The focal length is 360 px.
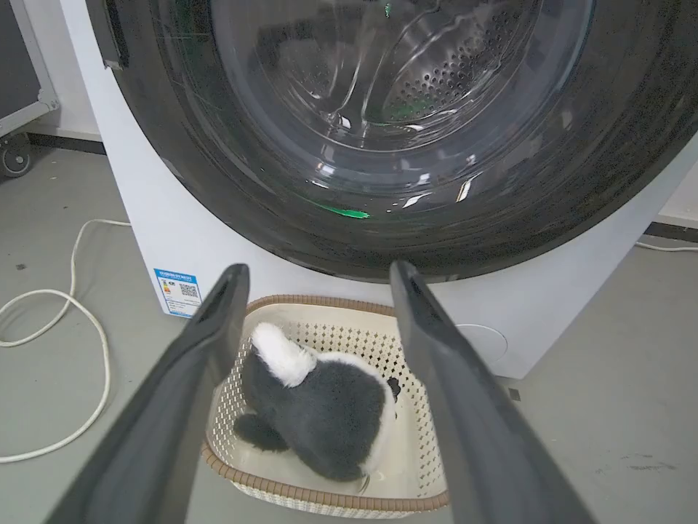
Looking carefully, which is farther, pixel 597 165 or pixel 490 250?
pixel 490 250

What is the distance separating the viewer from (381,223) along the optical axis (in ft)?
1.226

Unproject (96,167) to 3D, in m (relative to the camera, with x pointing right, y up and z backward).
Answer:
(-0.742, 0.276, -0.981)

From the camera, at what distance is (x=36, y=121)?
0.977 meters

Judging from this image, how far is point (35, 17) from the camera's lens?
0.787 m

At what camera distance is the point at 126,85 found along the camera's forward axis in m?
0.307

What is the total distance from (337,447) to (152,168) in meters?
0.387

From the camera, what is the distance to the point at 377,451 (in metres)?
0.411

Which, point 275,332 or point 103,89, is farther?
point 275,332

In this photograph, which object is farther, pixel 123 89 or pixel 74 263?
pixel 74 263

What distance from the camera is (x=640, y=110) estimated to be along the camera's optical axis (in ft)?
0.875

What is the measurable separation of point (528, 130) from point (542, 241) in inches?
4.08

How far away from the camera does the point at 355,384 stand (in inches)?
17.13

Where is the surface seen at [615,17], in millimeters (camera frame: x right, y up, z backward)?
(196, 179, -254)

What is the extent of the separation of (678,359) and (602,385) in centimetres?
19.4

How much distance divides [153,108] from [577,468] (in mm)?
703

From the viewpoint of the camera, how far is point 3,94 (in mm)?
792
